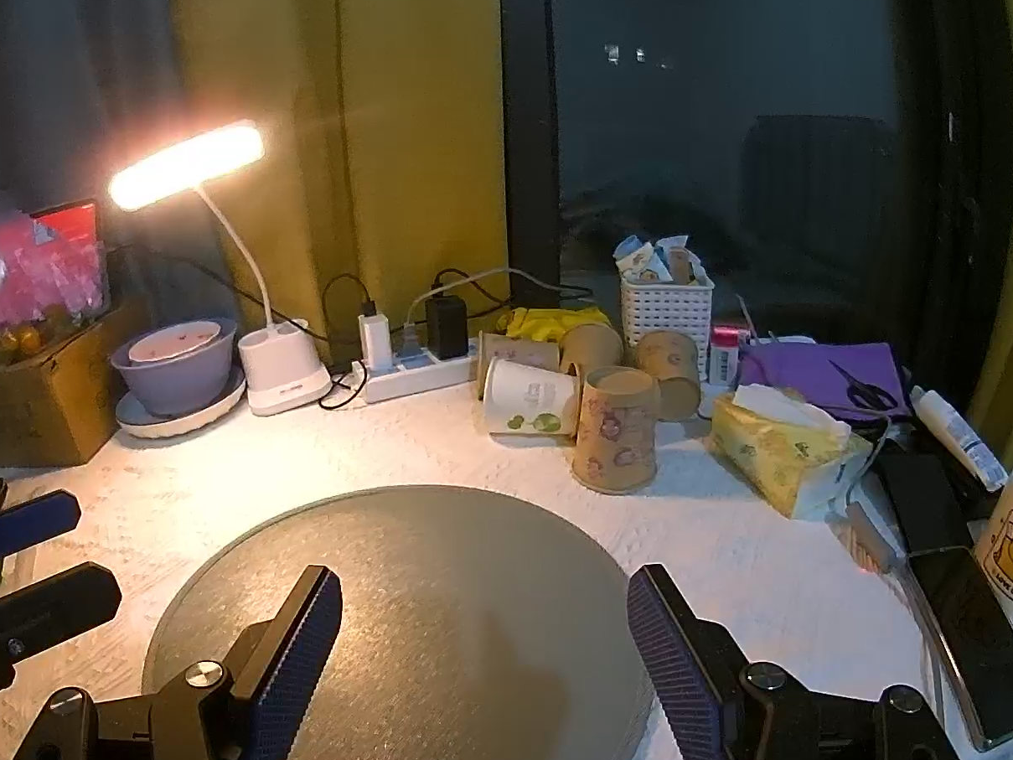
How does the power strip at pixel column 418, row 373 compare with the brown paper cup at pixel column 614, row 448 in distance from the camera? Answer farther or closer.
Farther.
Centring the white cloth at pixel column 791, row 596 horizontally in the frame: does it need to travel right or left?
Left.
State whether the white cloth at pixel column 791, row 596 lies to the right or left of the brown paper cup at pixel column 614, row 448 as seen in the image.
Right.
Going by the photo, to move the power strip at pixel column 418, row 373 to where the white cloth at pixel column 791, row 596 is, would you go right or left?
Right.
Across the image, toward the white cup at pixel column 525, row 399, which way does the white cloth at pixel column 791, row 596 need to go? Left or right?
Left.
